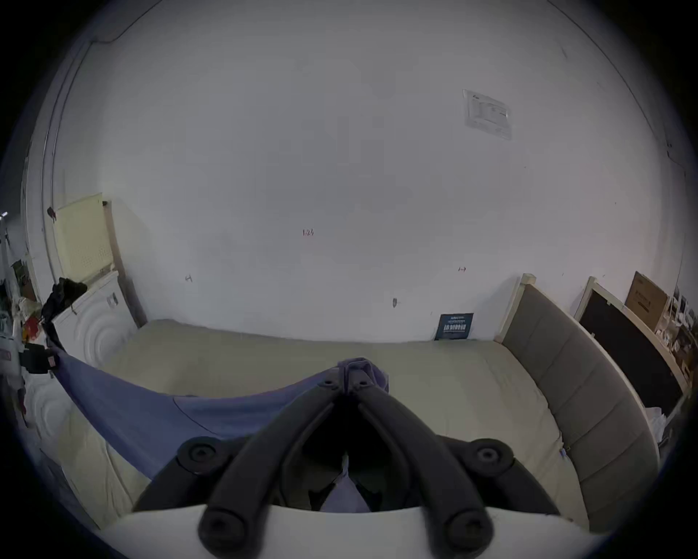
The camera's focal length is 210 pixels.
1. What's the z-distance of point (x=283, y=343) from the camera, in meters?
roughly 0.858 meters
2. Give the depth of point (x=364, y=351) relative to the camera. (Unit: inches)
roughly 32.6 inches
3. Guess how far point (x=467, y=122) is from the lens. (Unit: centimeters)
roughly 51.6 centimeters
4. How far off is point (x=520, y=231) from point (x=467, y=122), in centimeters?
roughly 49.6 centimeters
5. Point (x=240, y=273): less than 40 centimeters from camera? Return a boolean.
false
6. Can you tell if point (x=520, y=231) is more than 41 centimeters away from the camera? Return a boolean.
true
